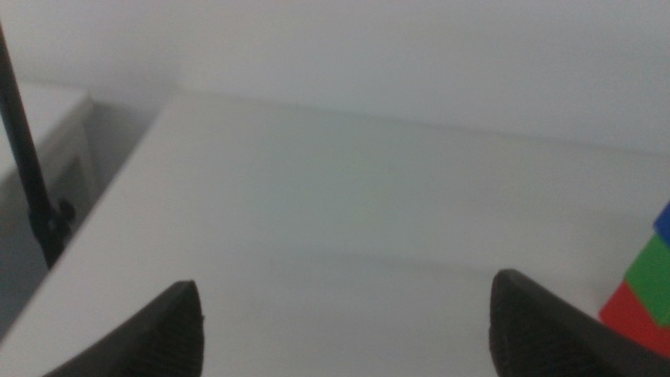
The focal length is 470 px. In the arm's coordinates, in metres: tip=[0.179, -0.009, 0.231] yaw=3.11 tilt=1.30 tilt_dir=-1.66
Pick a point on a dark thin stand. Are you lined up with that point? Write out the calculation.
Dark thin stand: pixel (30, 199)
Going straight down, the gripper lands: below the image
Error right in the image ~ -0.256 m
Error up in the image ~ 0.278 m
Image right, in the arm's axes = (cos(yaw), sin(yaw)) = (cos(3.11), sin(3.11)) = (-1.000, 0.032)
Image up, in the arm's axes = (-sin(yaw), cos(yaw)) = (-0.032, -1.000)
Move = error right * image right + error up * image up = -0.256 * (-1.000, 0.032) + 0.278 * (-0.032, -1.000) = (0.247, -0.286) m
New position = tip + move = (0.179, -0.009) + (0.247, -0.286) = (0.426, -0.295) m
Length of the move = sqrt(0.247**2 + (-0.286)**2) = 0.378 m
Lined up (within 0.02 m)? 0.378 >= 0.02, so no
